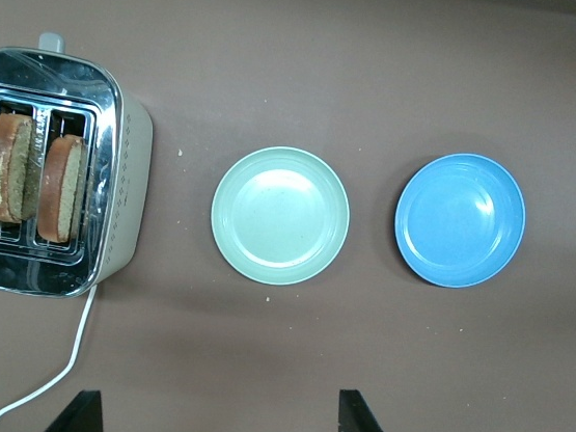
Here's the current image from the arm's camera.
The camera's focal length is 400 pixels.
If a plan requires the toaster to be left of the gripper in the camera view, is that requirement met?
yes
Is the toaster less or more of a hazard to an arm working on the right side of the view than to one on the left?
less
